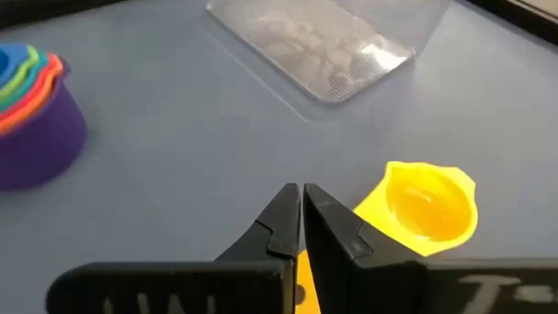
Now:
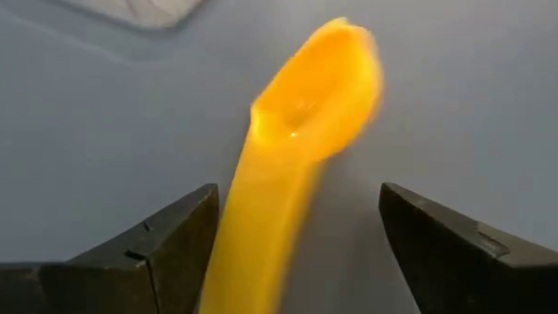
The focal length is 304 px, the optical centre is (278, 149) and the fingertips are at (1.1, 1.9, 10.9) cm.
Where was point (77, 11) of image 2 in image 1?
[282, 77]
